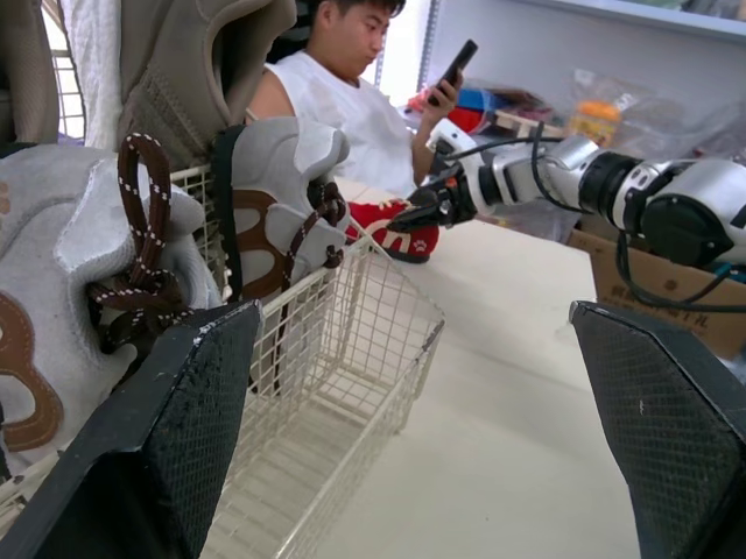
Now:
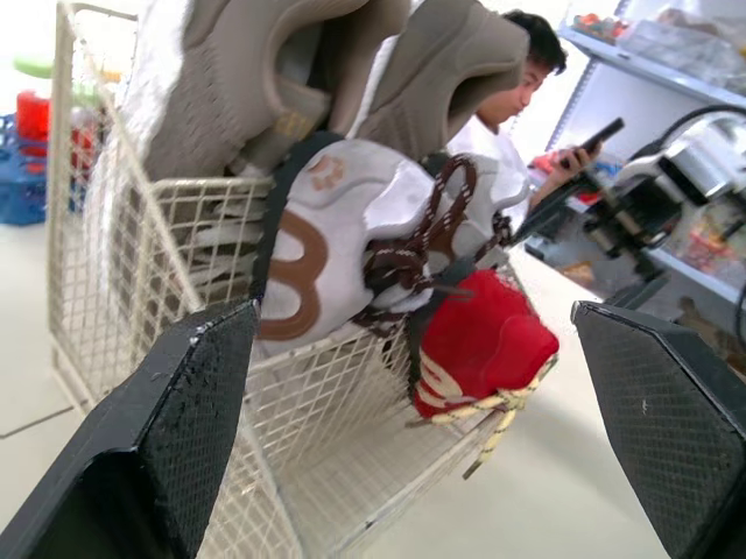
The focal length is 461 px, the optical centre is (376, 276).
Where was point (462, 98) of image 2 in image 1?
[239, 54]
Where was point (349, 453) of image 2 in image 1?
[244, 502]
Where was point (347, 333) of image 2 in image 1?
hidden
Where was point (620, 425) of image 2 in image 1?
on the gripper
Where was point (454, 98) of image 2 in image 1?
[224, 56]
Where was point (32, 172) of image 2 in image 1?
out of view
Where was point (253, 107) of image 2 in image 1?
out of view
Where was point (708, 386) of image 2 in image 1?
on the gripper
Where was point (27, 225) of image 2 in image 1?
out of view
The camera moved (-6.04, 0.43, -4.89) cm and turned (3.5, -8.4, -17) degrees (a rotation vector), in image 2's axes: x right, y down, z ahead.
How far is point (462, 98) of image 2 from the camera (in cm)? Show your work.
Match in image 1: (239, 54)
Lens distortion: small
Without the rotation = (239, 54) rotated by (-3.5, 8.4, 17) degrees = (374, 73)
Parallax in x = 374 − 462 = -88 px
Pixels from centre = 374 − 376 = -2 px
Depth = (focal length × move right − pixels from centre × move ahead) ÷ parallax = (461 × (-6.04) − (-2) × (-4.89)) ÷ (-88) = (-2784.44 − 9.78) ÷ (-88) = -2794.22 ÷ (-88) = 31.8 cm
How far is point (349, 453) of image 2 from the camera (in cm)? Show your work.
Match in image 1: (244, 502)
Lens distortion: small
Without the rotation = (244, 502) rotated by (-3.5, 8.4, 17) degrees = (248, 489)
Parallax in x = 248 − 349 = -101 px
Pixels from centre = 248 − 376 = -128 px
Depth = (focal length × move right − pixels from centre × move ahead) ÷ parallax = (461 × (-6.04) − (-128) × (-4.89)) ÷ (-101) = (-2784.44 − 625.92) ÷ (-101) = -3410.36 ÷ (-101) = 33.8 cm
